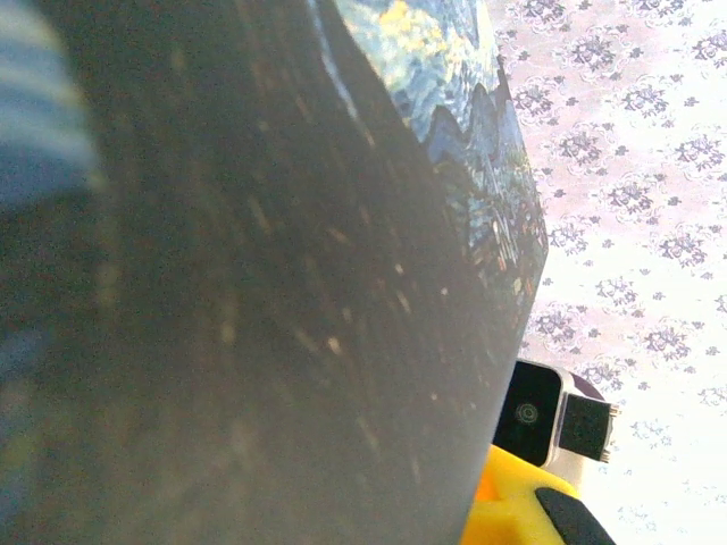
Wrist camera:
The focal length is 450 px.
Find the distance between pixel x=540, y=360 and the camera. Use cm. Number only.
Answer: 59.9
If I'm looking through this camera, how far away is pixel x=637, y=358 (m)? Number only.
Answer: 0.558
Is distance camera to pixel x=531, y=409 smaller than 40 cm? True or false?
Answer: true
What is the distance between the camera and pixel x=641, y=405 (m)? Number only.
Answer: 0.560
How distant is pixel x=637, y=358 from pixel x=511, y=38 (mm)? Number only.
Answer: 445
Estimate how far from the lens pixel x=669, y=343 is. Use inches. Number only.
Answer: 21.4
